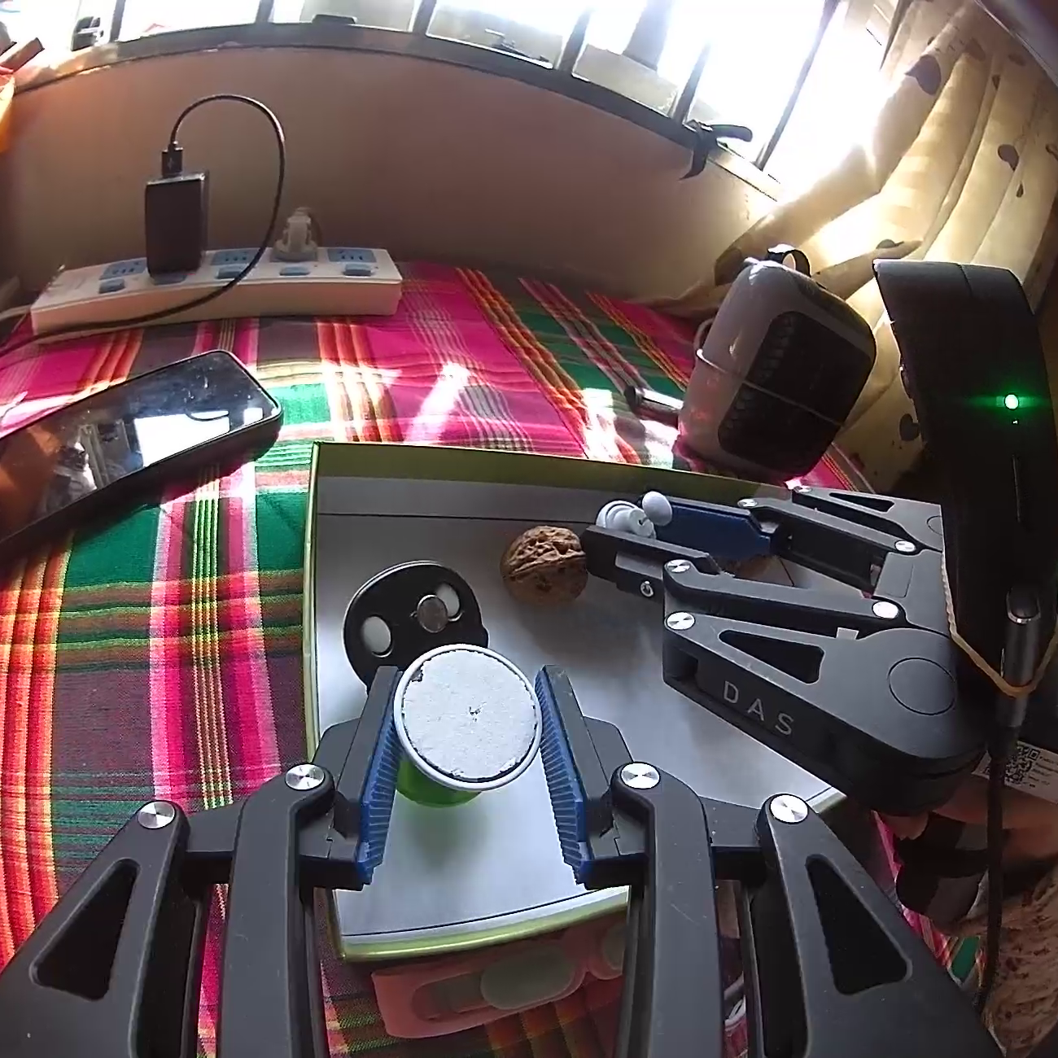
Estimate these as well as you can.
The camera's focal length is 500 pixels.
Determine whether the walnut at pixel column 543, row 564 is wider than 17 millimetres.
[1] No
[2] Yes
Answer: 2
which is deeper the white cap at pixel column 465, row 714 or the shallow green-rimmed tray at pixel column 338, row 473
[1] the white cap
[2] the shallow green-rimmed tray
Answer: 2
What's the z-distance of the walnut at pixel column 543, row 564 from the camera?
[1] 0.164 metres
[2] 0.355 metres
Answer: 1
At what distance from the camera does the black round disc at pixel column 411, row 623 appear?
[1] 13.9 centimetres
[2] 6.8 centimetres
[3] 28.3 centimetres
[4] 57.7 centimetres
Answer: 1
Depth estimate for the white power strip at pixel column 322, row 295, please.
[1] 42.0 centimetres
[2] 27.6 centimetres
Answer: 2
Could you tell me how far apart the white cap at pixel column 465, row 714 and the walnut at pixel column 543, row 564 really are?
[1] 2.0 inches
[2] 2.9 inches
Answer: 2
